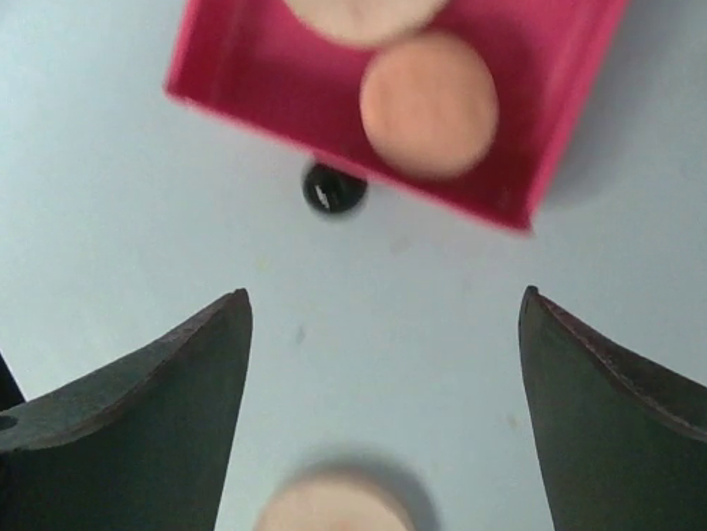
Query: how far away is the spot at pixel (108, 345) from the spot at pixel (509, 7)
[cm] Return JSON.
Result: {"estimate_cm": 27.1}
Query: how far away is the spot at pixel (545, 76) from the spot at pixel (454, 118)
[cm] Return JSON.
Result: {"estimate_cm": 5.2}
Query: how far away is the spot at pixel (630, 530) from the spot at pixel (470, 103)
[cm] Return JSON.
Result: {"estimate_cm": 19.4}
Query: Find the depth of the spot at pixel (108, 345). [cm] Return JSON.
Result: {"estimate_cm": 34.7}
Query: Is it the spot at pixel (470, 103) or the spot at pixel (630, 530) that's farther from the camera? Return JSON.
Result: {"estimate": "spot at pixel (470, 103)"}
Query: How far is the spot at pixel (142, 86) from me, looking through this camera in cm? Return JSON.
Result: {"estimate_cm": 31.6}
